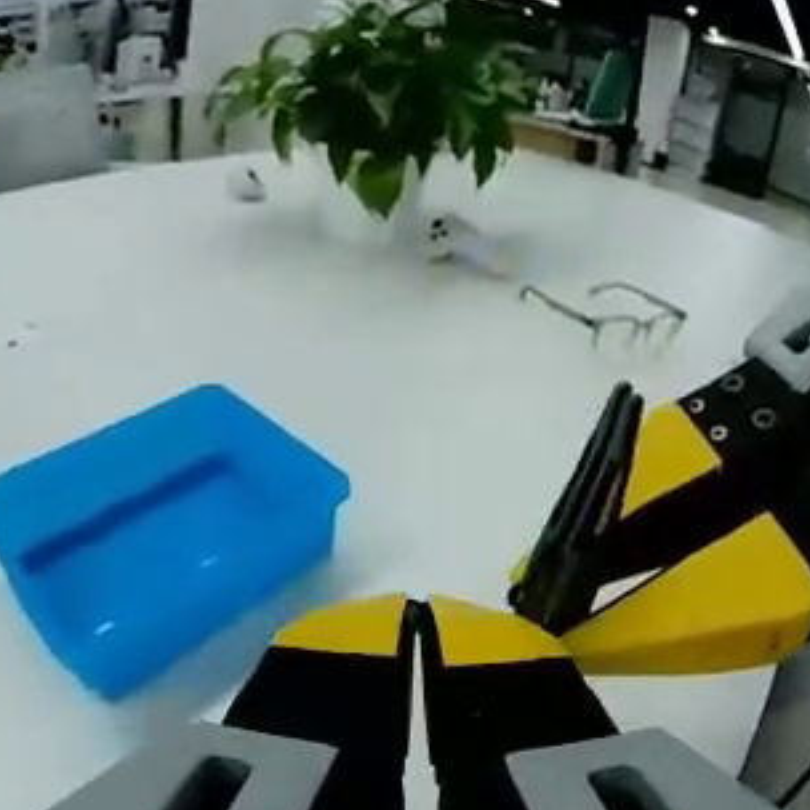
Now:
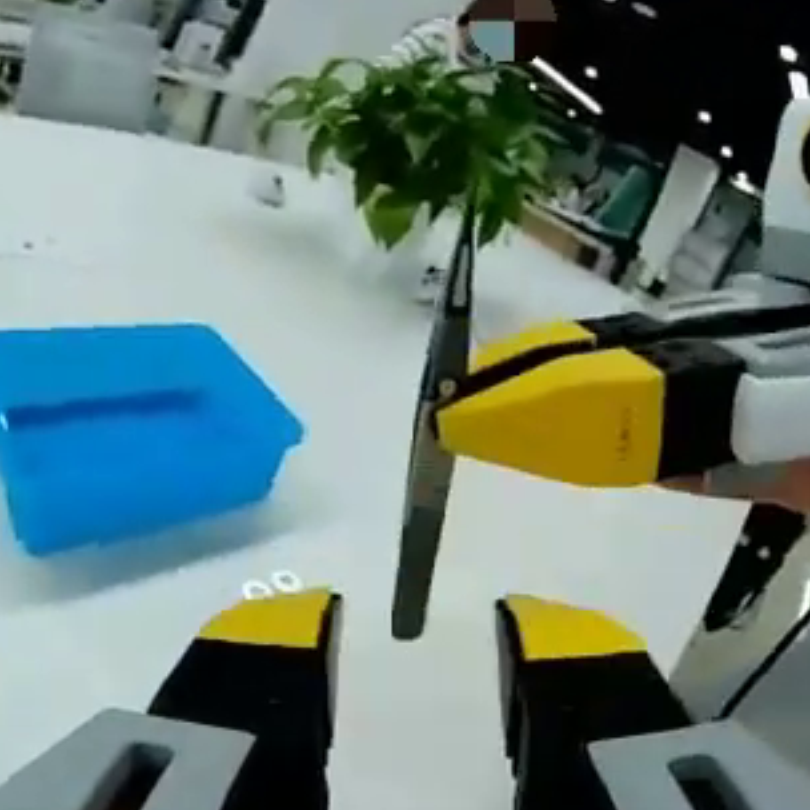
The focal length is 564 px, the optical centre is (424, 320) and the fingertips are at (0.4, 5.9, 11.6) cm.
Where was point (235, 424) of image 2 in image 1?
[275, 489]
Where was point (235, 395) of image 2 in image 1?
[266, 455]
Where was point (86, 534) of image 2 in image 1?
[157, 663]
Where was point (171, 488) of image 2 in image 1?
[226, 593]
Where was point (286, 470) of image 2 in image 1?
[343, 527]
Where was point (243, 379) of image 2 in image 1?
[270, 435]
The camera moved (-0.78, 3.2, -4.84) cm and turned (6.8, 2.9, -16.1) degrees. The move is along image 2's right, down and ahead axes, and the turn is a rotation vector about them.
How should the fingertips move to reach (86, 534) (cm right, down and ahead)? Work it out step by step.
Match in image 1: (157, 663)
Lens distortion: too large to triangulate
Depth by eye ≈ 21.9 cm
Right of the camera ≈ -16.0 cm
Down from the camera ≈ 10.1 cm
Offset = (right, down, depth) - fingertips = (-16.0, 10.1, 21.9) - (0.4, 5.9, 11.6) = (-16.4, 4.2, 10.3) cm
Is that point where the fingertips would close? no
